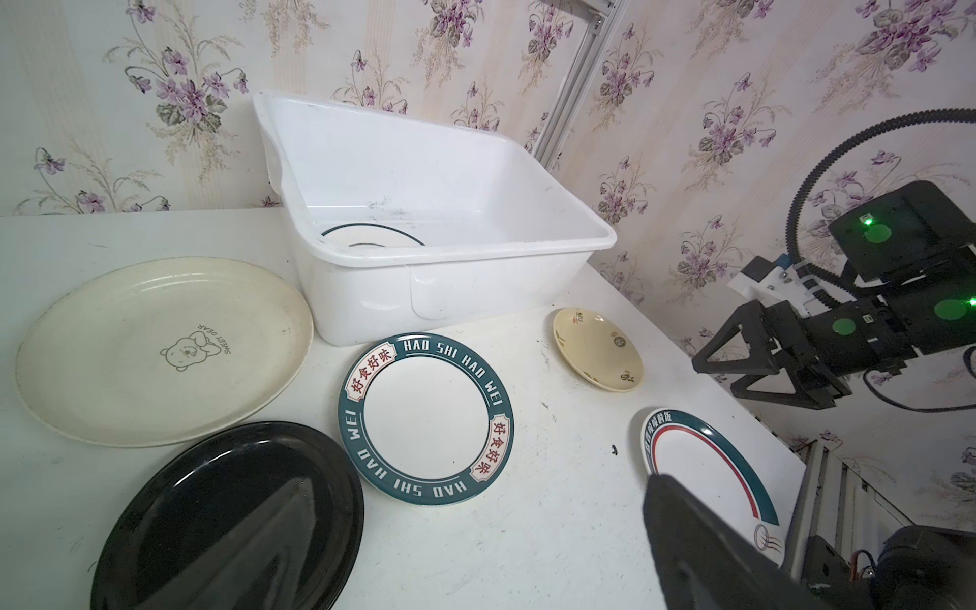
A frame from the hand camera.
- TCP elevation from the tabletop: 23 cm
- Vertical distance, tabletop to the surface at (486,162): 10 cm
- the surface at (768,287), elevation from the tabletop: 21 cm
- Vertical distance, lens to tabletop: 32 cm
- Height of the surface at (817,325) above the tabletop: 22 cm
